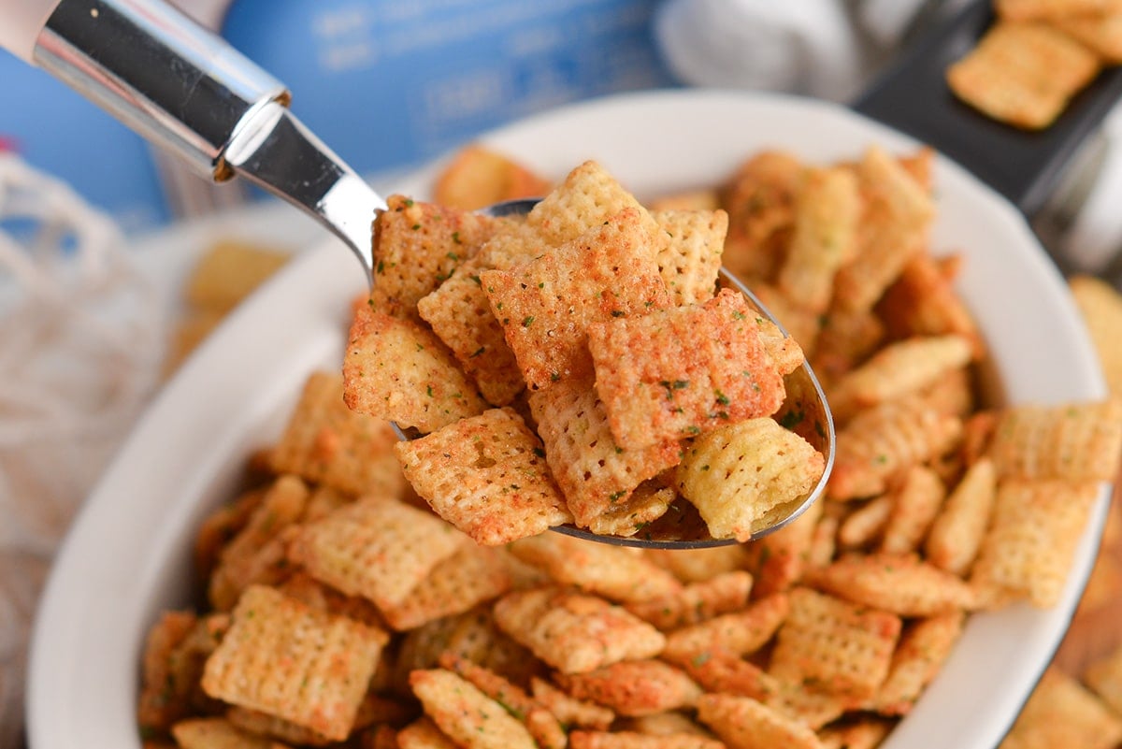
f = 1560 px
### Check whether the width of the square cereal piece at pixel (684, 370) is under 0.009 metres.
No

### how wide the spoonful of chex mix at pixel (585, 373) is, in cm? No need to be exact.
Around 4 centimetres across.

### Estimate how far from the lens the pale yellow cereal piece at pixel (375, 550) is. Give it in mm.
211 millimetres.

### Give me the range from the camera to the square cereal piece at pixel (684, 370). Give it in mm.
About 171 millimetres from the camera.

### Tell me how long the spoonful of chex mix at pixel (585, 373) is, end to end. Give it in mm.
My estimate is 56 millimetres.

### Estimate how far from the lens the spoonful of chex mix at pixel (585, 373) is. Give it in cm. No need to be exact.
It's roughly 18 centimetres from the lens.

